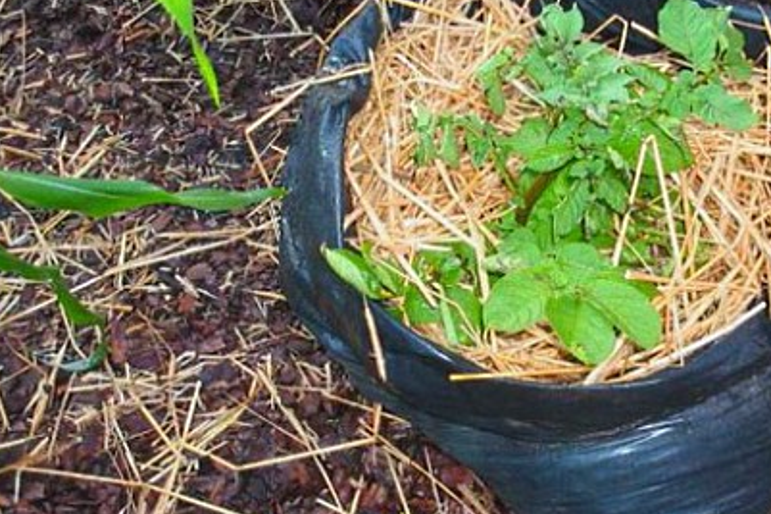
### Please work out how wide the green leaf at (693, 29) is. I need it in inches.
About 1.7 inches across.

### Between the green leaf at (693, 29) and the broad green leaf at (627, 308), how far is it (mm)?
They're about 254 millimeters apart.

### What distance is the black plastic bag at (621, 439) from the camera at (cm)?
It's 130.4 centimeters away.

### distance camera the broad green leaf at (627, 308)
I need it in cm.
It's roughly 127.0 centimeters from the lens.

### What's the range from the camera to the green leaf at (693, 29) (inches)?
It's roughly 55.4 inches from the lens.

